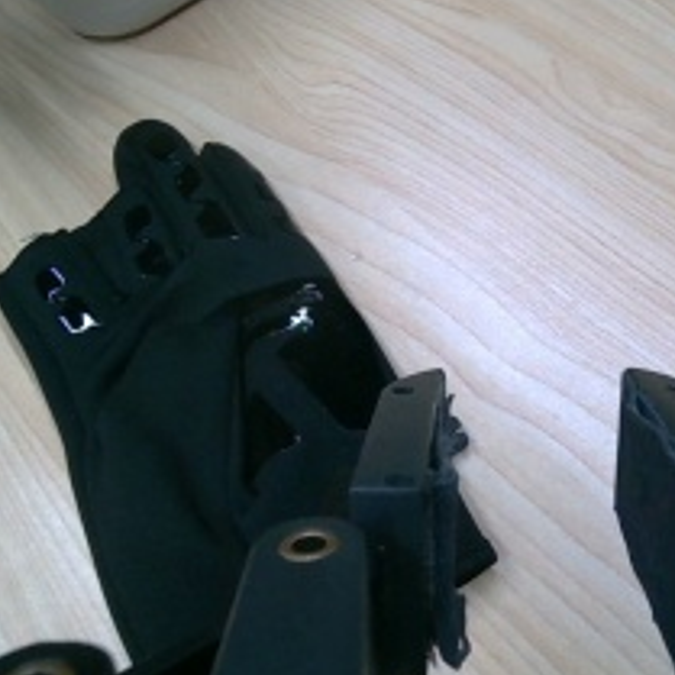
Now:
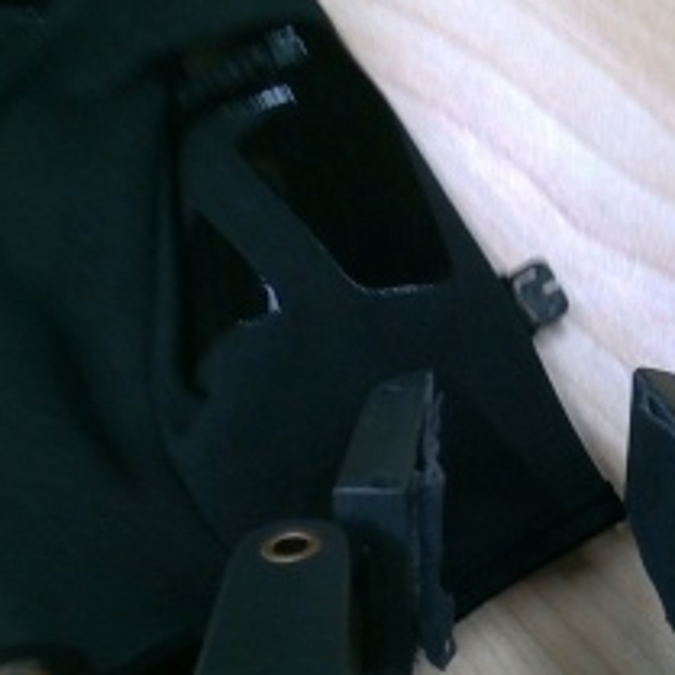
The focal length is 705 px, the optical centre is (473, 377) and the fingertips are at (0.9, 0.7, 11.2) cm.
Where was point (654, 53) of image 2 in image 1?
[525, 291]
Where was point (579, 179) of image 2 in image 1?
[479, 366]
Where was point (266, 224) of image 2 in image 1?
[294, 397]
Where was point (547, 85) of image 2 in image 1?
[464, 312]
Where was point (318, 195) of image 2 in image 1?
[325, 379]
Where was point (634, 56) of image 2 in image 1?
[514, 294]
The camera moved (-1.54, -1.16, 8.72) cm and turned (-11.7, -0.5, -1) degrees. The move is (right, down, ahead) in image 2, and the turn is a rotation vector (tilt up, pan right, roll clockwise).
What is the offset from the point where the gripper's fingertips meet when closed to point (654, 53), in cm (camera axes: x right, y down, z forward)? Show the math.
Match in image 1: (525, 291)
Lens distortion: small
Corrected for the turn = (525, 291) rotated by (11.7, 0.5, 1) degrees = (537, 140)
Disparity in x = 537 - 654 = -117 px
Pixels from centre = 537 - 473 = 64 px
Depth = (focal length × move right - pixels from centre × move ahead) / disparity = (705 × (-1.54) - 64 × 8.72) / (-117) = (-1085.7 - 558.08) / (-117) = -1643.78 / (-117) = 14.0 cm
Right of the camera = (x - centre x) × depth / focal length = (654 - 473) × 14.0 / 705 = 3.6 cm
Down from the camera = (y - centre y) × depth / focal length = (53 - 377) × 14.0 / 705 = -6.4 cm
Offset = (right, down, depth) - fingertips = (3.6, -6.4, 14.0) - (0.9, 0.7, 11.2) = (2.7, -7.1, 2.8) cm
Between the fingers? no
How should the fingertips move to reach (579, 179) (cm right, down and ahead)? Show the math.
Match in image 1: (479, 366)
Lens distortion: small
Corrected for the turn = (479, 366) rotated by (11.7, 0.5, 1) degrees = (487, 220)
Disparity in x = 487 - 579 = -92 px
Pixels from centre = 487 - 473 = 14 px
Depth = (focal length × move right - pixels from centre × move ahead) / disparity = (705 × (-1.54) - 14 × 8.72) / (-92) = (-1085.7 - 122.08) / (-92) = -1207.78 / (-92) = 13.1 cm
Right of the camera = (x - centre x) × depth / focal length = (579 - 473) × 13.1 / 705 = 2.0 cm
Down from the camera = (y - centre y) × depth / focal length = (179 - 377) × 13.1 / 705 = -3.7 cm
Offset = (right, down, depth) - fingertips = (2.0, -3.7, 13.1) - (0.9, 0.7, 11.2) = (1.1, -4.4, 1.9) cm
Between the fingers? no
